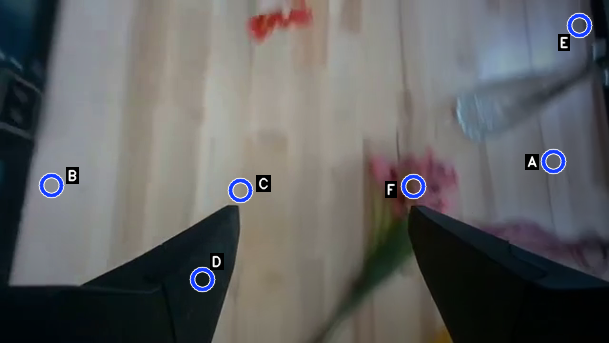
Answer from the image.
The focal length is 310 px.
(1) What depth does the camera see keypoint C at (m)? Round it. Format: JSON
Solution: {"answer_m": 0.31}
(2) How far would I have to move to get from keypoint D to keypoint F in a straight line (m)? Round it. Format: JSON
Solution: {"answer_m": 0.25}
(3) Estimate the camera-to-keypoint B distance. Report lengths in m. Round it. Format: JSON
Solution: {"answer_m": 0.27}
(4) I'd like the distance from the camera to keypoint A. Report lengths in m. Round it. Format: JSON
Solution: {"answer_m": 0.42}
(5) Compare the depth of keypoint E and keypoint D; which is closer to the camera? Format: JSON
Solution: {"answer": "keypoint D"}
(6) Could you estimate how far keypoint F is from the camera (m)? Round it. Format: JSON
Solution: {"answer_m": 0.29}
